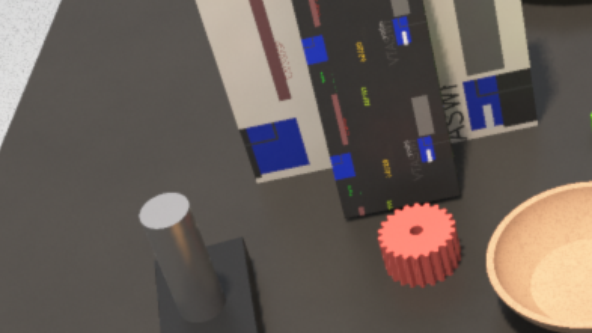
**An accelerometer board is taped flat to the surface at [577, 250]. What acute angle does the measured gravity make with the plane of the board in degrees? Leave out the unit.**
90

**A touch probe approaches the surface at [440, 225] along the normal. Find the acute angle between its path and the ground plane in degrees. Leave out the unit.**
90

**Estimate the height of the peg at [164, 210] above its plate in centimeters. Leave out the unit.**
5.8

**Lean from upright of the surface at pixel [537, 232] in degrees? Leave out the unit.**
41

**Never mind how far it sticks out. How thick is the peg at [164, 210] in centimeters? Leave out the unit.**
2.1

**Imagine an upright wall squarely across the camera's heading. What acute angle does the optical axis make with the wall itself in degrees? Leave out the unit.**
50

